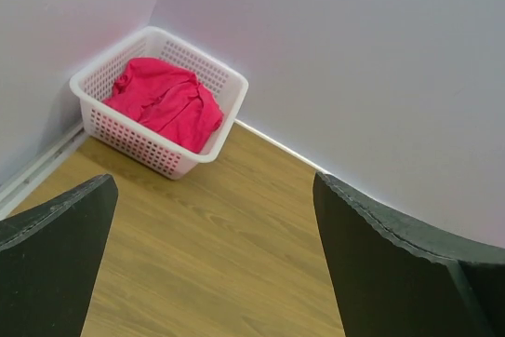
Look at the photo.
### depth check: the red cloth vs the basket, which is farther
The red cloth

### Ignore everything else; how wide is the basket?
10.2 in

